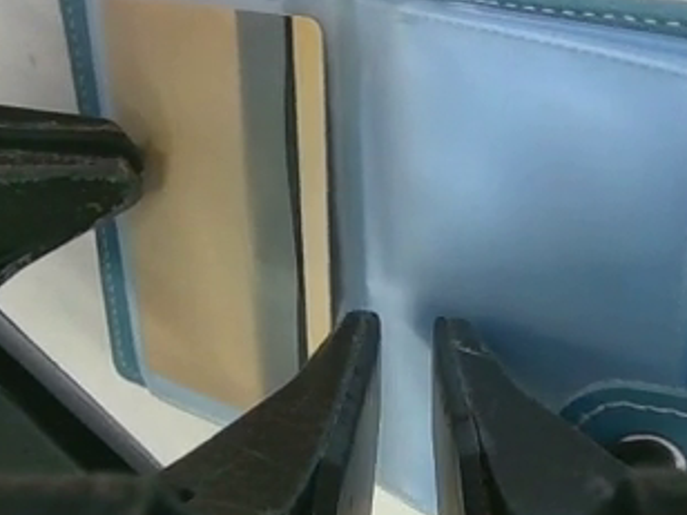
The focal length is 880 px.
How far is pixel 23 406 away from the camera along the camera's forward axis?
0.290 metres

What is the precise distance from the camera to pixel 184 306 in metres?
0.196

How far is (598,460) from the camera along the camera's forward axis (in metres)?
0.084

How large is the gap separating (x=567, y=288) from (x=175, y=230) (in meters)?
0.089

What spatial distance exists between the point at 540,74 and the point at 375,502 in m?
0.109

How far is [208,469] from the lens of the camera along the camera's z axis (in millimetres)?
83

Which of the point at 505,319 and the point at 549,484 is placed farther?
the point at 505,319

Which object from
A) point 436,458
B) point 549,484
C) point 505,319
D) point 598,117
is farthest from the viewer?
point 436,458

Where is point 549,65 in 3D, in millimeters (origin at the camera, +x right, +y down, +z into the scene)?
(29, -27, 121)

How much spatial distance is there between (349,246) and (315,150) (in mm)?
19

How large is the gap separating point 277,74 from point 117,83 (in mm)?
45

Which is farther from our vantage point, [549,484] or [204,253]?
[204,253]

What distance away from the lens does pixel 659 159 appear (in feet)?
0.377

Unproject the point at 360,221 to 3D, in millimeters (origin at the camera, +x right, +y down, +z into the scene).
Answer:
(3, -6, 156)

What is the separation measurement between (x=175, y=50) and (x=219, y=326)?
5.9 centimetres

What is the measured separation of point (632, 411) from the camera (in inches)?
4.29

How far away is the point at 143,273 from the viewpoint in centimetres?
20.1

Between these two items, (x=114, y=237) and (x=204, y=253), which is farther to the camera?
(x=114, y=237)

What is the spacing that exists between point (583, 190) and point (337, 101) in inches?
1.84

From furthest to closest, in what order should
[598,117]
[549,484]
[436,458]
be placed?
[436,458] → [598,117] → [549,484]

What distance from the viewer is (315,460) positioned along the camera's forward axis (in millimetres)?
85

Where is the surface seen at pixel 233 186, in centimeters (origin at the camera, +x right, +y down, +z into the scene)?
(-2.1, -1.4, 17.0)

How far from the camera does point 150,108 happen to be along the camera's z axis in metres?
0.178
